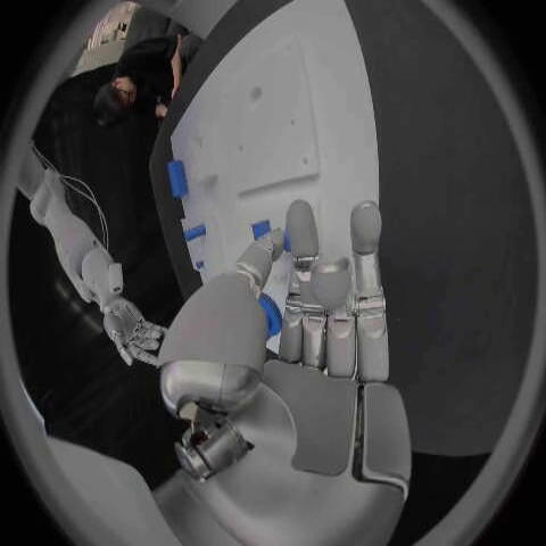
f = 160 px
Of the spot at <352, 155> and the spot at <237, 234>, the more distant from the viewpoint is the spot at <237, 234>.
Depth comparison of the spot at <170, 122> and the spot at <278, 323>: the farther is the spot at <170, 122>.
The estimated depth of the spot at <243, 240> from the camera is 212 mm.
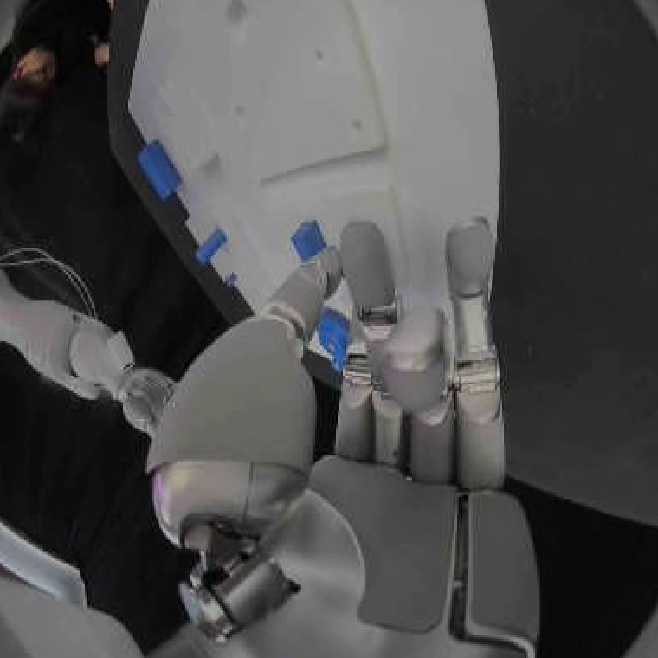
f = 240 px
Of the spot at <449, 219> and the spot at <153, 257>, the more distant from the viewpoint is the spot at <153, 257>.
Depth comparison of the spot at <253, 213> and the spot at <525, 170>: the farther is the spot at <253, 213>.
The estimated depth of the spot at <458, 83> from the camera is 61 mm.
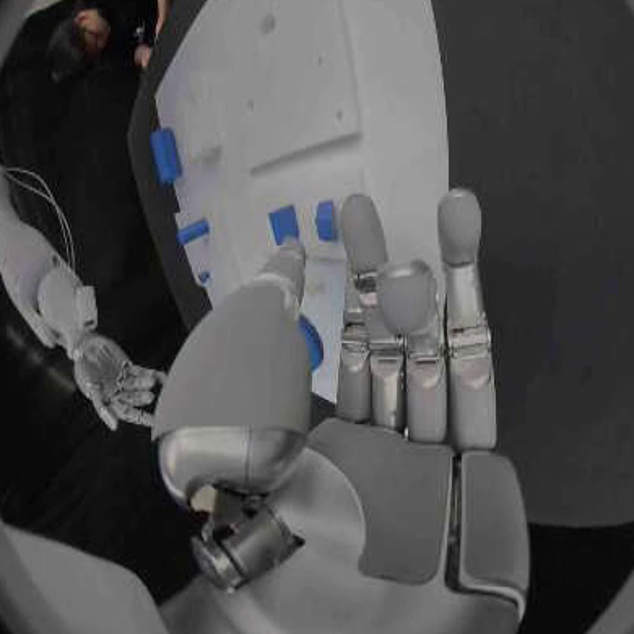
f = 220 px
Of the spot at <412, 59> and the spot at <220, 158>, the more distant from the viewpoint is the spot at <220, 158>.
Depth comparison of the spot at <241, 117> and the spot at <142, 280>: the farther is the spot at <142, 280>.
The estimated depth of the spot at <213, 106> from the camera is 164 mm.
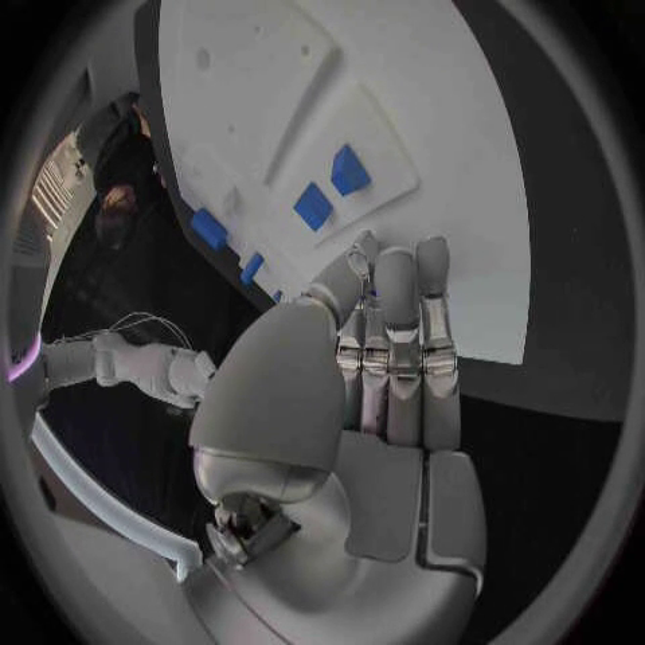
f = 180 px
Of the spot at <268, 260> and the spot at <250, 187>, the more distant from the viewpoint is the spot at <268, 260>.
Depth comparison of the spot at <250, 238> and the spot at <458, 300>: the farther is the spot at <250, 238>.
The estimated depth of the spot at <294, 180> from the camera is 122 mm.
